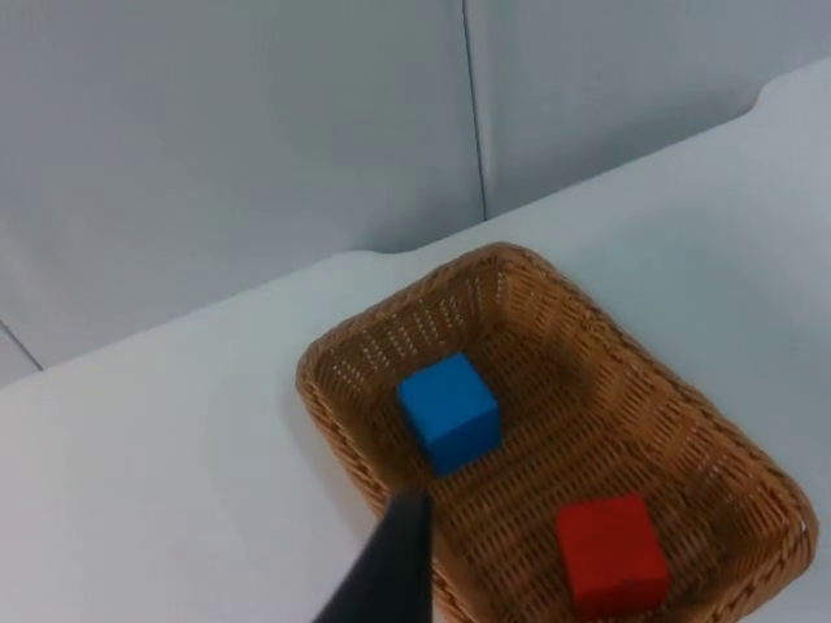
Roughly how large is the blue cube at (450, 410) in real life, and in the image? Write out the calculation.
Real size ≈ 6.8 cm
Edges: (429, 367), (475, 457)
Size in the image = √((475 - 429)² + (457 - 367)²) = 101 px
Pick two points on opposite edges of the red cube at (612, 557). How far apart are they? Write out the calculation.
Real size ≈ 5.1 cm
Edges: (566, 568), (660, 546)
Size in the image = √((660 - 566)² + (568 - 546)²) = 97 px
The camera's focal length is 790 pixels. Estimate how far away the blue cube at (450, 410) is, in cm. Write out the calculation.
Distance = focal length × real size / size in the image = 790 × 6.8 / 101 = 53.2 cm
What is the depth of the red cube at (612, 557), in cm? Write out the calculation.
Distance = focal length × real size / size in the image = 790 × 5.1 / 97 = 41.5 cm
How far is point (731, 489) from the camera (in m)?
0.465
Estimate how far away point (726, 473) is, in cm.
46.4
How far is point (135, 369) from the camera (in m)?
0.637
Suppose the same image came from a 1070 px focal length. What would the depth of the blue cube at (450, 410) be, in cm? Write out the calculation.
Distance = focal length × real size / size in the image = 1070 × 6.8 / 101 = 72.0 cm
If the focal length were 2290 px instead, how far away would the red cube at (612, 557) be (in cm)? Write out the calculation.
Distance = focal length × real size / size in the image = 2290 × 5.1 / 97 = 120.4 cm
